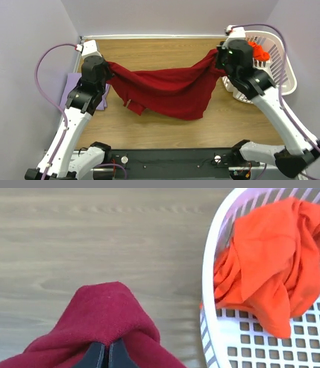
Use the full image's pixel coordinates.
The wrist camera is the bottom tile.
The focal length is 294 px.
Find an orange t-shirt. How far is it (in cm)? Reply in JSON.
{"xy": [275, 270], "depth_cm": 39.3}
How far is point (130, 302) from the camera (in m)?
0.15
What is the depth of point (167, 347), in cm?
48.0
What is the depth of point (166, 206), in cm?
58.1
